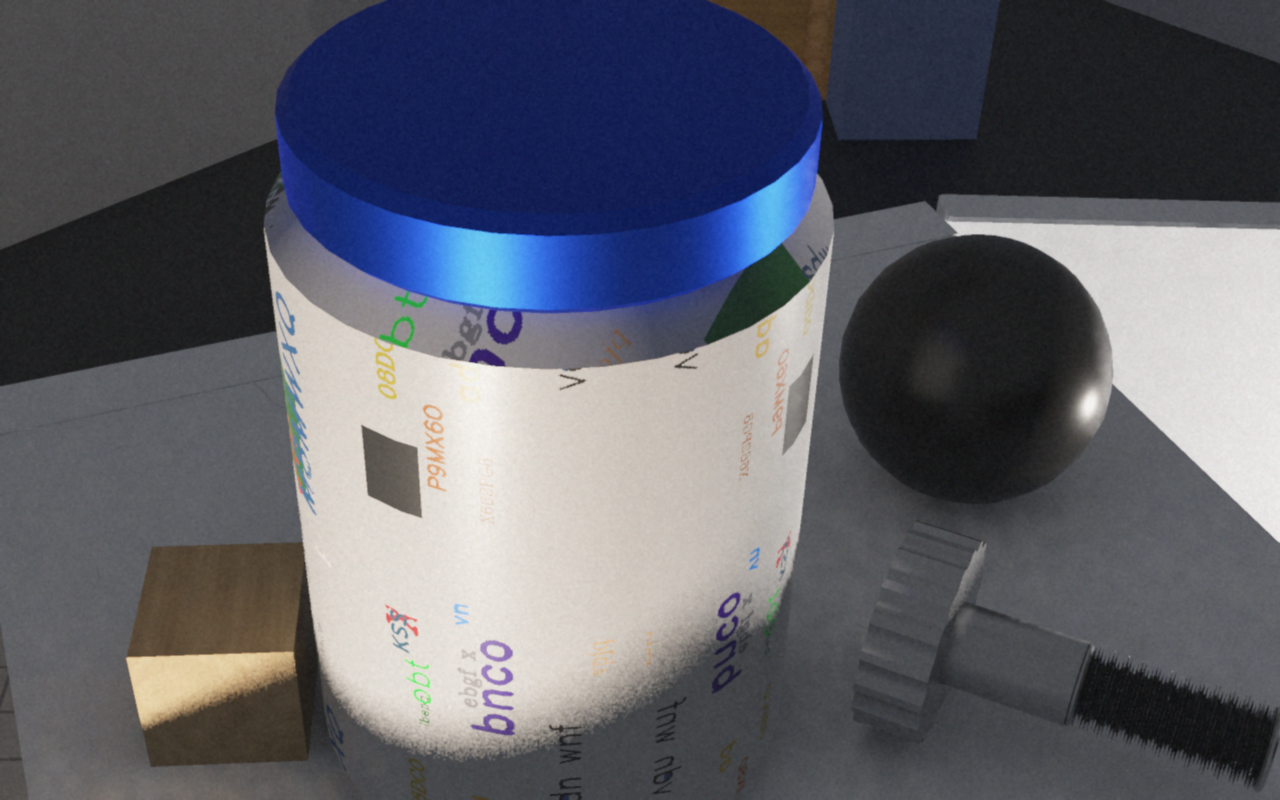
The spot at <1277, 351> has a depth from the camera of 19.2 inches.
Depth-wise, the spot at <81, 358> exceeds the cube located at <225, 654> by 96.6 inches.
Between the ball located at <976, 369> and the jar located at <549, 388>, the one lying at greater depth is the ball.
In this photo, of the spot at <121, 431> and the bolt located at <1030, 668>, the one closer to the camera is the bolt located at <1030, 668>.
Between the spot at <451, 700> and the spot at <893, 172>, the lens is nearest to the spot at <451, 700>.
